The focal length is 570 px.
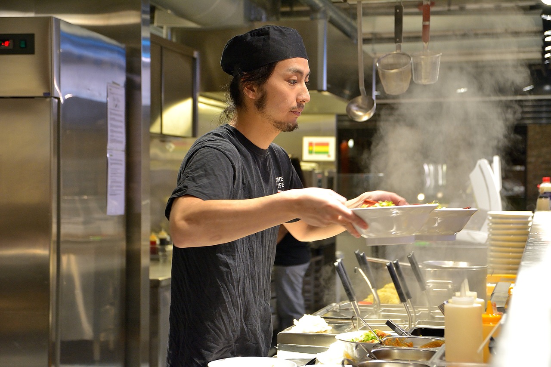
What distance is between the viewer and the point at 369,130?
12562mm

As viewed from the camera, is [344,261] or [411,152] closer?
[344,261]

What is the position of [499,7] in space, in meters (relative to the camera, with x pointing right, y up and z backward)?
(2.25, 1.76, -5.74)

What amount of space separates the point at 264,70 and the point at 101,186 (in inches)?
70.9

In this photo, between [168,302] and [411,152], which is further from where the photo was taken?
[411,152]

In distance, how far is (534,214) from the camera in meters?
2.69

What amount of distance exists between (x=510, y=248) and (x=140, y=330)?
2181 mm

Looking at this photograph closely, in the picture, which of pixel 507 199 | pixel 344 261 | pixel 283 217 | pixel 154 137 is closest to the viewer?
pixel 283 217

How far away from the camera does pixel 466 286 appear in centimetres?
121

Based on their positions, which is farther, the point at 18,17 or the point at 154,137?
the point at 154,137

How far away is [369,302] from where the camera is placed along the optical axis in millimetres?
2996

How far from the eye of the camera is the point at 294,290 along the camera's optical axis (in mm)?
4773

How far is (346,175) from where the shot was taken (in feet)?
24.3

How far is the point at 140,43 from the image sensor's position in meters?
3.49

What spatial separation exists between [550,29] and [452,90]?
5.96 metres

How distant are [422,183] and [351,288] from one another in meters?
8.79

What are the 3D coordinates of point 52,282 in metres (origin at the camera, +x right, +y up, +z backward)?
(-1.10, -0.49, -2.83)

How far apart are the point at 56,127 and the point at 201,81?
197 centimetres

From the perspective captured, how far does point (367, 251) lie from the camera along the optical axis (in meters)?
5.66

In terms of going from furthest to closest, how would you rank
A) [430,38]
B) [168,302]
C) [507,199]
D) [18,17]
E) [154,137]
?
[507,199]
[430,38]
[154,137]
[168,302]
[18,17]

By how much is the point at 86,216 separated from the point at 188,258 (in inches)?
66.5

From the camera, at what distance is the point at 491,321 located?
1213mm

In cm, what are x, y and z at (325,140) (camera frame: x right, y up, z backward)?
(64, 54, -730)
